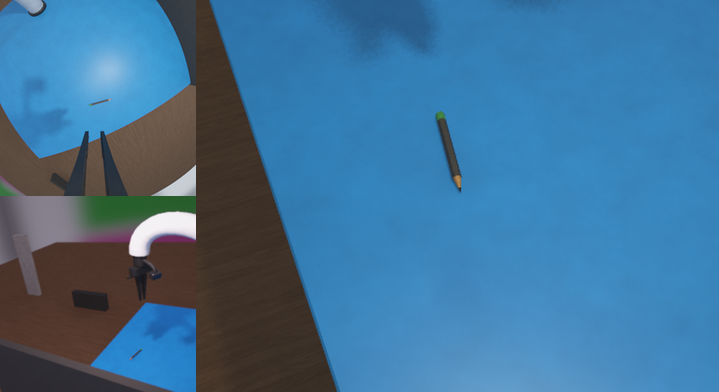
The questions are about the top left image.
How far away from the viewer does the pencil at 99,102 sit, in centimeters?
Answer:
39.0 cm
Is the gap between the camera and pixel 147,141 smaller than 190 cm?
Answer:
Yes
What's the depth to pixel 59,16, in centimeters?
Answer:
30.0 cm
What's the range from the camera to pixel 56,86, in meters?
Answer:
0.372 m
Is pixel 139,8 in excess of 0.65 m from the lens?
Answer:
No
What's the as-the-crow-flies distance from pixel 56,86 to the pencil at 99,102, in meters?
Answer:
0.184 m
